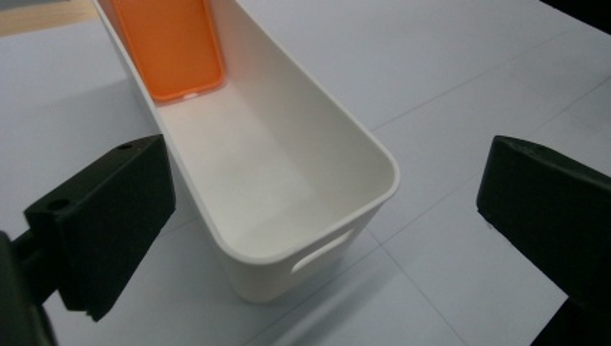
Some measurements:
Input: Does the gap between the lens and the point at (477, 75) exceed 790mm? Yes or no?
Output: No.
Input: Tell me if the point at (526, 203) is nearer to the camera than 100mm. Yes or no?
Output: Yes.
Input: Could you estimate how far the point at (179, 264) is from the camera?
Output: The distance between the lens and the point at (179, 264) is 210mm.
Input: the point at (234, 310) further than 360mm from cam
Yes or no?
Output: No.
